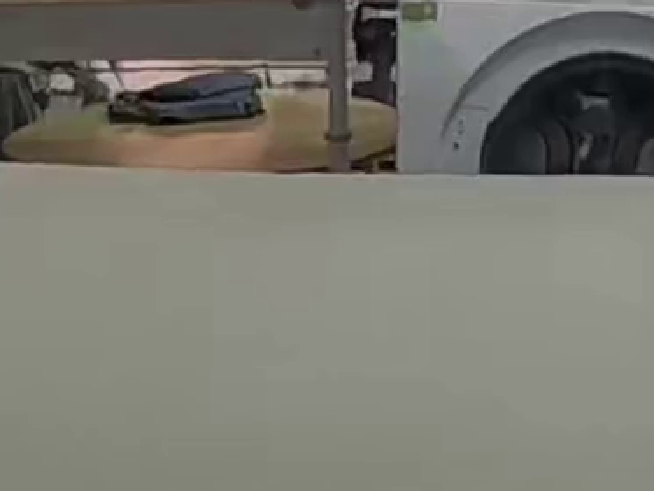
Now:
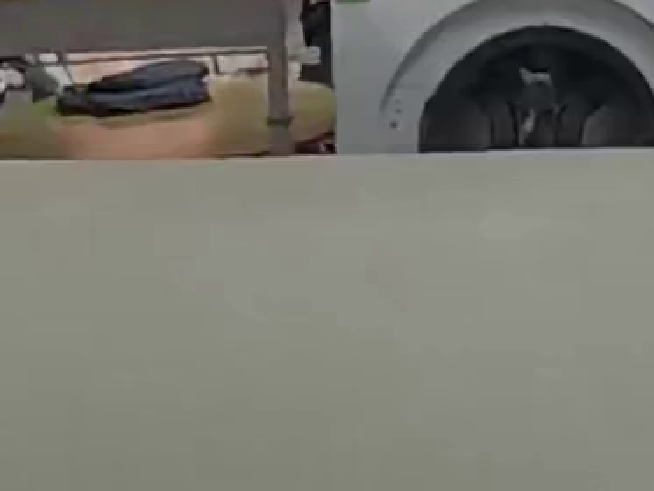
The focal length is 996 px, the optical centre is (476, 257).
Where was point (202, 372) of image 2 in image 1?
[288, 389]
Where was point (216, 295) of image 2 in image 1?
[296, 310]
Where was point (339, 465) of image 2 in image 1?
[438, 489]
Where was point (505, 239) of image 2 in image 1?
[584, 264]
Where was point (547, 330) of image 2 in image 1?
[636, 358]
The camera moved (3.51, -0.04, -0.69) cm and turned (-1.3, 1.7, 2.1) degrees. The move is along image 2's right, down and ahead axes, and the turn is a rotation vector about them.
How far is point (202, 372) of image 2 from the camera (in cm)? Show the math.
Match in image 1: (288, 389)
Lens distortion: too large to triangulate
Depth ~ 52.1 cm
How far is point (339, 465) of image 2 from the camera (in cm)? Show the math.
Match in image 1: (438, 489)
Lens distortion: small
Without the rotation = (438, 489) rotated by (1.3, -1.7, -2.1) degrees = (417, 467)
Shift in x = 417 - 339 = 78 px
Pixels from centre = 417 - 476 = -59 px
Depth = (focal length * move right - pixels from centre * move ahead) / shift = (996 * 3.51 - (-59) * (-0.69)) / 78 = (3495.96 - 40.71) / 78 = 3455.25 / 78 = 44.3 cm
